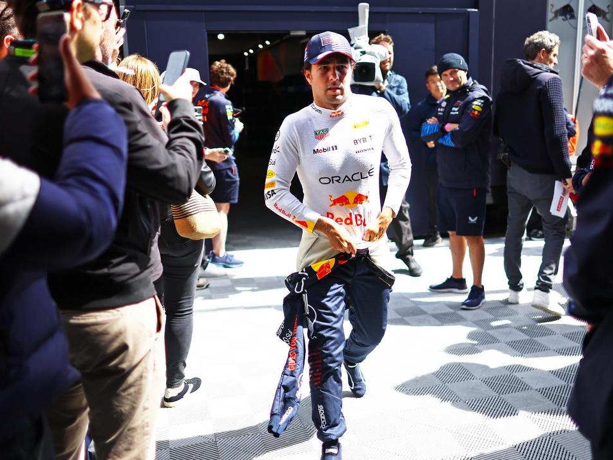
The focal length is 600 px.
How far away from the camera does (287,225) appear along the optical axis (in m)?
8.30

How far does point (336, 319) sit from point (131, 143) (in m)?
1.47

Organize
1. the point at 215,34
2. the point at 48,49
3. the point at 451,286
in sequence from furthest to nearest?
the point at 215,34 → the point at 451,286 → the point at 48,49

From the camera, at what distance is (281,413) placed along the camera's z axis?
108 inches

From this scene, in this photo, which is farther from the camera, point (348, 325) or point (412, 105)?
point (412, 105)

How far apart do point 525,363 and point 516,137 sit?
1.82 metres

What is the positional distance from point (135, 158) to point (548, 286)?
12.5 feet

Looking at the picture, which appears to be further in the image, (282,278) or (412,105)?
(412,105)

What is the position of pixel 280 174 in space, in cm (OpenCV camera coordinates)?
(-12, -26, 280)

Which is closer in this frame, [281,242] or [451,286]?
[451,286]

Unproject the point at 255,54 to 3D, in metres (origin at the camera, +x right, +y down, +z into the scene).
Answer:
(-1.71, -5.90, 20.10)

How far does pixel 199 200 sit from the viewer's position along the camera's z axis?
2.71 meters

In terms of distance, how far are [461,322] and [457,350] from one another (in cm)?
57

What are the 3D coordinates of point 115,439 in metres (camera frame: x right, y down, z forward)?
(-0.55, 0.60, 1.71)

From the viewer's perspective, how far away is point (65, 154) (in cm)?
112

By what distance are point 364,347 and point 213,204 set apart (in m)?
1.03

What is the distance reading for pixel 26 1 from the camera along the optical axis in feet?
4.80

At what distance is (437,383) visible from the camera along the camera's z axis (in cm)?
342

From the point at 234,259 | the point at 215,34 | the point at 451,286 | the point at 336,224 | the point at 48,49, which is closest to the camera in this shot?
the point at 48,49

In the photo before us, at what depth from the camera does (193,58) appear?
6.50m

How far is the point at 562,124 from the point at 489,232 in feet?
10.4

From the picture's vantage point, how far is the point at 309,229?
8.88ft

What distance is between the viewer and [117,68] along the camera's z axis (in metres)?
1.96
